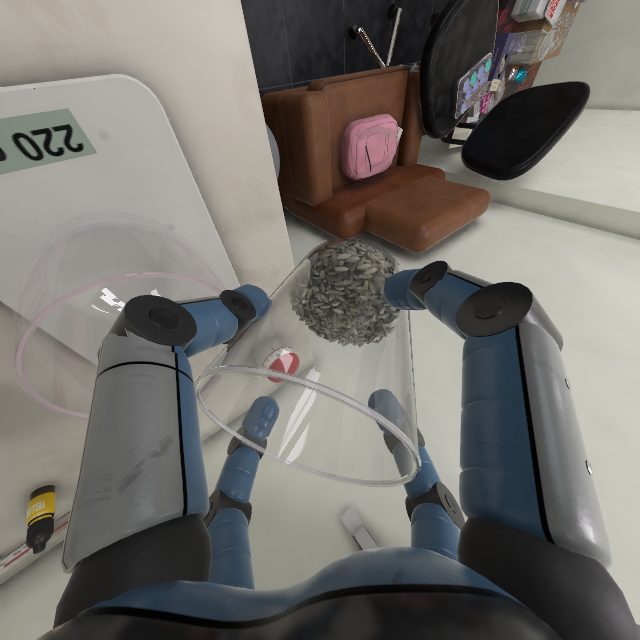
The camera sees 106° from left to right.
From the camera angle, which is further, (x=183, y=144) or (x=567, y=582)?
(x=183, y=144)

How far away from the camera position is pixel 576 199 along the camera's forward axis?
2.725ft

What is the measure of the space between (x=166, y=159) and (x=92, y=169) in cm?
5.0

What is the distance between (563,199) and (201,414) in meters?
1.31

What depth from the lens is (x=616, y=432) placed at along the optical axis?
415 mm

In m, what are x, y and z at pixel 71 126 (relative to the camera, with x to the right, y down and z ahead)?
(-0.162, -0.126, 0.155)

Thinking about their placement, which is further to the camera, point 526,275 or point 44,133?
point 526,275

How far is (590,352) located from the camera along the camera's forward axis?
0.52 meters

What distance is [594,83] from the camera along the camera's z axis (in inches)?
63.20

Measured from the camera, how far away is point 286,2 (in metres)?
0.84

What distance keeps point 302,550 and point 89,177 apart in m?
0.50

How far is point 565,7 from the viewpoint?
1.01 meters

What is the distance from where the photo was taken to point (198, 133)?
20.9cm

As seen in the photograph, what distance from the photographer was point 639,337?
0.53 meters

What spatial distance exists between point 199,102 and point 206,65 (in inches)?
0.99

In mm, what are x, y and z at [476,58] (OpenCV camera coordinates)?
(597, -997, 906)

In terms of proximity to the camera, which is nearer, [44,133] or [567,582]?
[567,582]

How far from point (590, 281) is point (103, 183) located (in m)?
1.04

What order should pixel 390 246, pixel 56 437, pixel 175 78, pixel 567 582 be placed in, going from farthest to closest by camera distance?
1. pixel 390 246
2. pixel 56 437
3. pixel 175 78
4. pixel 567 582

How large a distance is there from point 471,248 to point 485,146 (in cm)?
46.6

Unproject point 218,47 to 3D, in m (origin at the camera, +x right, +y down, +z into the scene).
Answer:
(-0.080, -0.216, 0.188)

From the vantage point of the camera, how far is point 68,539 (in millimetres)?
34

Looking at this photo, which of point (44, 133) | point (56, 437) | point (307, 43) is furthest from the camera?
point (307, 43)
